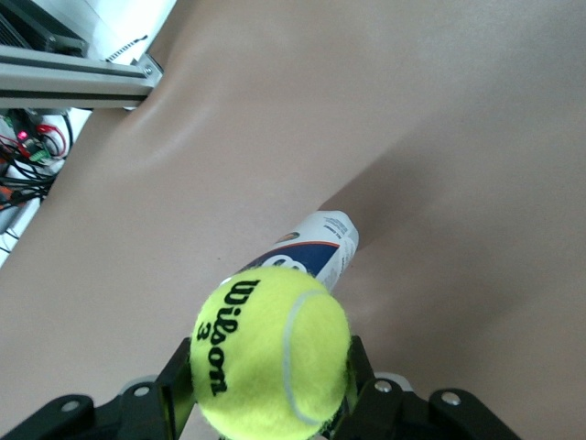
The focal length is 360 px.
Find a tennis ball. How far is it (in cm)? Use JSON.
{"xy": [271, 338], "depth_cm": 11.7}
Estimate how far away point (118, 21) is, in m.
0.466
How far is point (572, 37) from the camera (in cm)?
32.5
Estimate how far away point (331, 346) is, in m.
0.128
